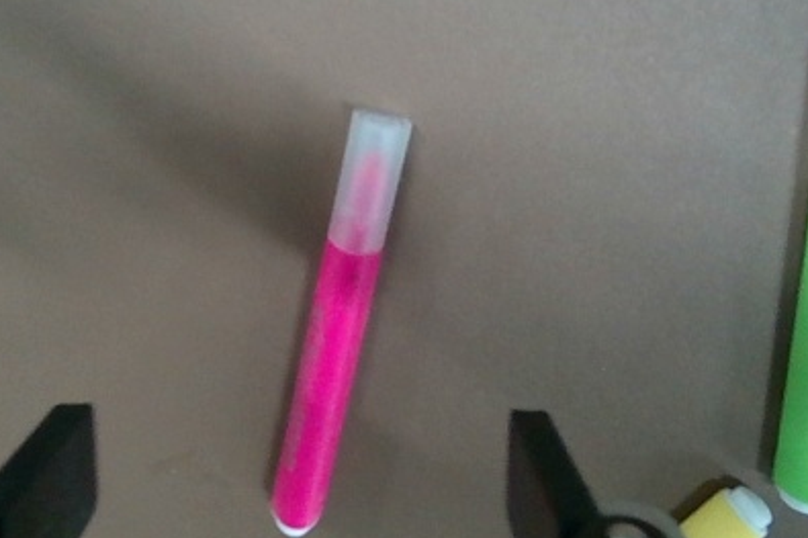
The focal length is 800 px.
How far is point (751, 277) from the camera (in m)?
0.21
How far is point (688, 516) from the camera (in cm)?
23.4
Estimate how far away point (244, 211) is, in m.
0.21
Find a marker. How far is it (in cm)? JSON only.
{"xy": [340, 334], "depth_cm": 21.6}
